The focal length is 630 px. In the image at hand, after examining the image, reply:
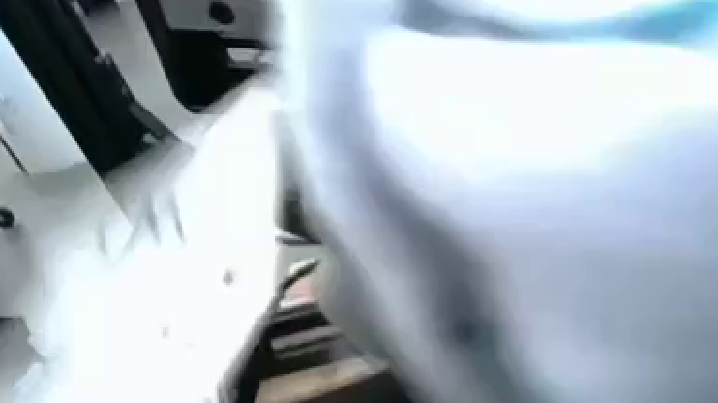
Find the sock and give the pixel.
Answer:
[658, 200]

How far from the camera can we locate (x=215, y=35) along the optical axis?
6.61 inches

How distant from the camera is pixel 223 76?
0.18 meters

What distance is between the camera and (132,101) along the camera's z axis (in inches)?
18.45

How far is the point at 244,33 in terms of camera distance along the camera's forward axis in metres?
0.16

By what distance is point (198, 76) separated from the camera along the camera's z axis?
175 millimetres

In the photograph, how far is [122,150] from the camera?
46.8 centimetres

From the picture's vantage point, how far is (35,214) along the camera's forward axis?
3.68 m

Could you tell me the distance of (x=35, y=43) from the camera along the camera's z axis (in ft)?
1.45
